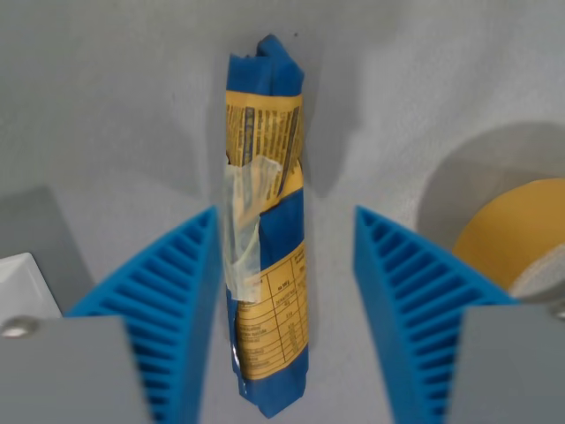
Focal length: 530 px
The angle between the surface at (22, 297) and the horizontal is 89 degrees.
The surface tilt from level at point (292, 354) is 48 degrees.
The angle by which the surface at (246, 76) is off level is 51 degrees.
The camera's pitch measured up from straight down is 22 degrees.
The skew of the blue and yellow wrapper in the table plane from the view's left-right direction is 88 degrees.
